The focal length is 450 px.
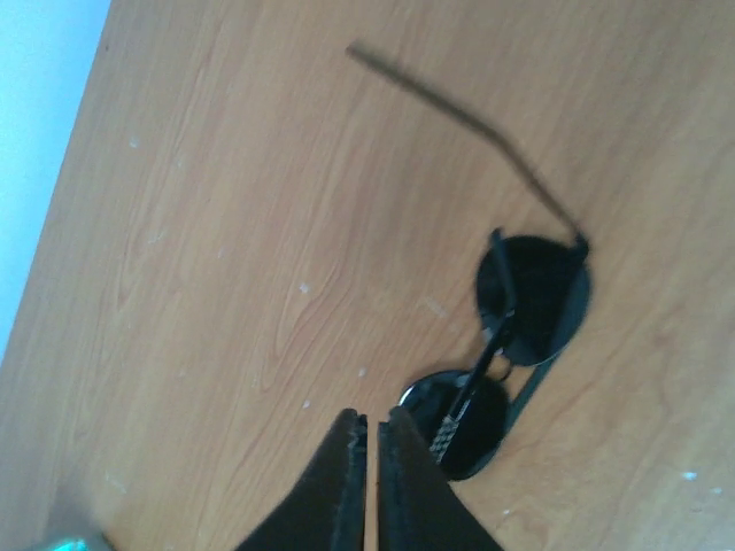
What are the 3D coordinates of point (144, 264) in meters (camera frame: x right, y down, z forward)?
(-0.196, -0.008, 0.393)

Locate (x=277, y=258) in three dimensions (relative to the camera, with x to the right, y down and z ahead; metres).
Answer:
(-0.062, -0.010, 0.311)

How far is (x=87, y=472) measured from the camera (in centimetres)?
41.0

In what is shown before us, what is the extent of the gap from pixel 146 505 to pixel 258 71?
0.36 meters

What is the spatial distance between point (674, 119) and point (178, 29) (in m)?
0.40

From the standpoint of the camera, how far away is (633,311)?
198 millimetres

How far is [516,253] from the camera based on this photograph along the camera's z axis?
0.732 ft

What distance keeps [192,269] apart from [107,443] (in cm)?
18.6

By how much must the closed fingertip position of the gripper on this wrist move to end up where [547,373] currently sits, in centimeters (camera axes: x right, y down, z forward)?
(8.5, 1.6, 11.9)

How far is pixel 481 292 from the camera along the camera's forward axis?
228 mm

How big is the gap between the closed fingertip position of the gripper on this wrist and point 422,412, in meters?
0.14

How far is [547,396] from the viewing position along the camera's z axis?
0.702ft

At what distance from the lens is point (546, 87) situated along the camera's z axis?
0.23 metres

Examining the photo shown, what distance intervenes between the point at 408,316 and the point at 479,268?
50 mm

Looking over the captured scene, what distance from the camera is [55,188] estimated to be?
0.50 m

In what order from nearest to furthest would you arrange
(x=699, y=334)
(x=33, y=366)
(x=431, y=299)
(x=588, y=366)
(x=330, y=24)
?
(x=699, y=334) → (x=588, y=366) → (x=431, y=299) → (x=330, y=24) → (x=33, y=366)

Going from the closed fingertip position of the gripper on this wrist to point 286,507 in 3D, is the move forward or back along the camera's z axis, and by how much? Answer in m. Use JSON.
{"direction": "back", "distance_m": 0.039}

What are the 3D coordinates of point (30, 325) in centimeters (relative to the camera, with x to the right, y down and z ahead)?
(-37.6, 5.8, 49.6)

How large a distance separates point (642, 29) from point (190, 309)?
0.34 m

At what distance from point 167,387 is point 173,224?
134 millimetres

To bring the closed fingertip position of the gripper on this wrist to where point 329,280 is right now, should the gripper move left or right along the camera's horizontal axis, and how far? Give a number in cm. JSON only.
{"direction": "left", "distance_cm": 2.6}

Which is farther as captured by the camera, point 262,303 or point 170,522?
point 170,522

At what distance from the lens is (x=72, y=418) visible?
432 millimetres

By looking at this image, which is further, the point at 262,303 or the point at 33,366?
the point at 33,366

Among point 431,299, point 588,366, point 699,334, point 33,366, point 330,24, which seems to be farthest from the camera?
point 33,366

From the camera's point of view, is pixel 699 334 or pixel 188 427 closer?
pixel 699 334

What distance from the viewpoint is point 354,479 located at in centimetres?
6.8
